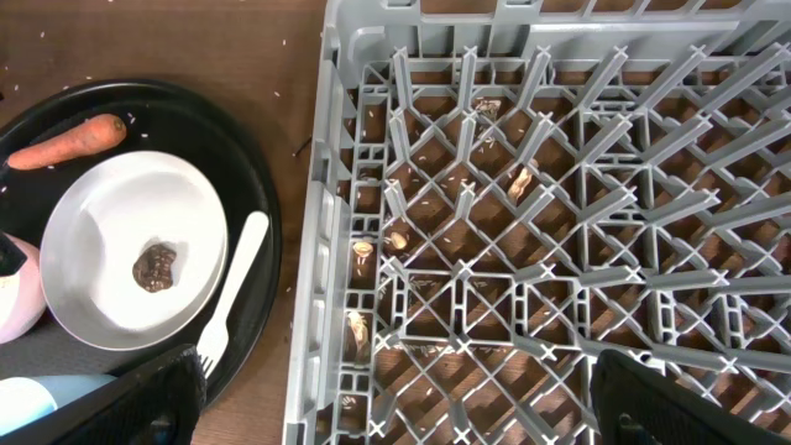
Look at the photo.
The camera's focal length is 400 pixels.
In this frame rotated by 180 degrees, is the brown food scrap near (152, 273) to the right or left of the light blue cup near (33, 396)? Left.
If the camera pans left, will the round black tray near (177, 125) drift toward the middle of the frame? Yes.
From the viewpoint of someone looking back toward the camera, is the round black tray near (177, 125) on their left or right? Right.
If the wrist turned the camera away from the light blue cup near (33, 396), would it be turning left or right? Right.
